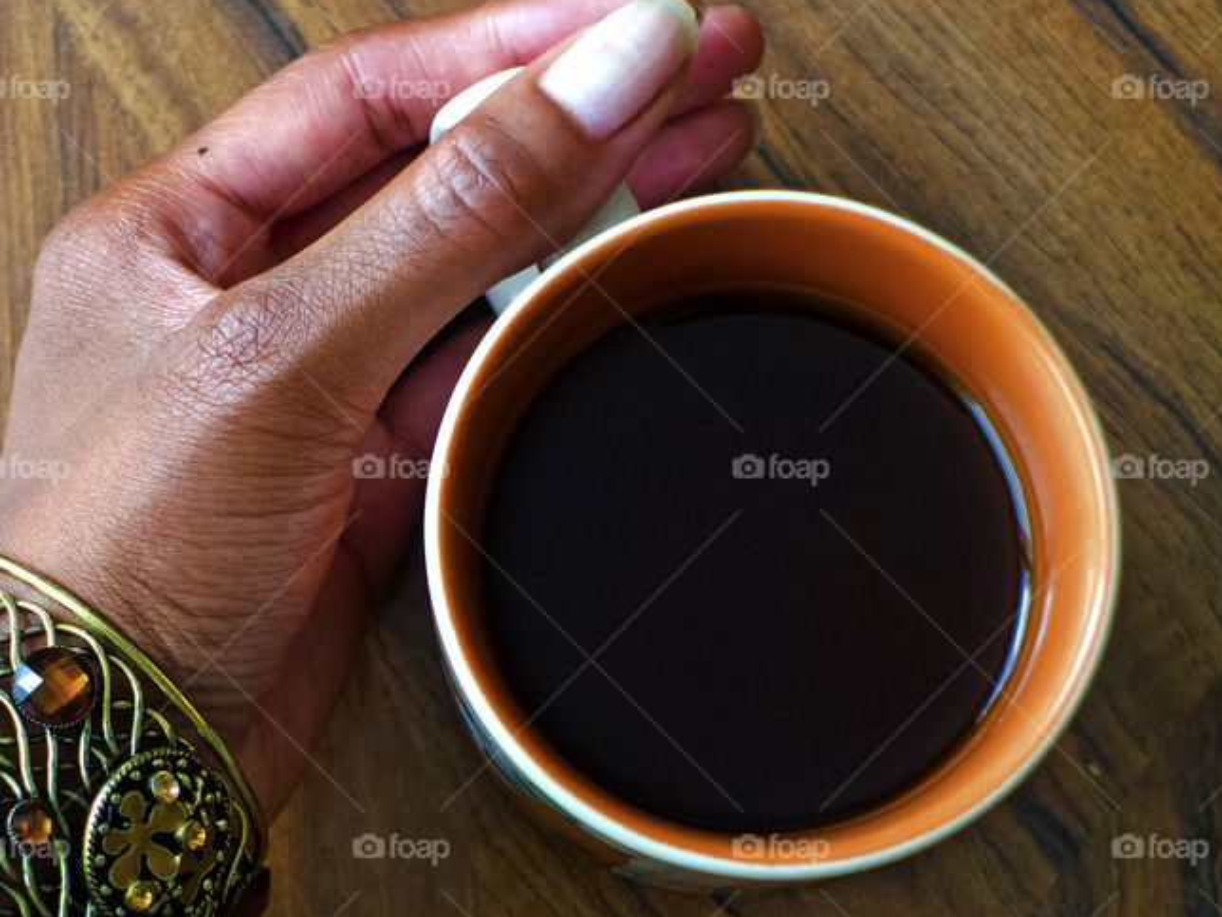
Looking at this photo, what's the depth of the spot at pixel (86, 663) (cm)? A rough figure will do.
24 cm

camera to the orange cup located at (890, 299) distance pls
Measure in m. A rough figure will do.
0.24 m

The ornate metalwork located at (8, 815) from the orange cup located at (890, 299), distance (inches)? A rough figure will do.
5 in

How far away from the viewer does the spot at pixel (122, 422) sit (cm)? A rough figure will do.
26 cm

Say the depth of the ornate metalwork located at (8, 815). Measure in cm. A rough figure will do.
24 cm

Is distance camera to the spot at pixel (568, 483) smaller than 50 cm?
yes

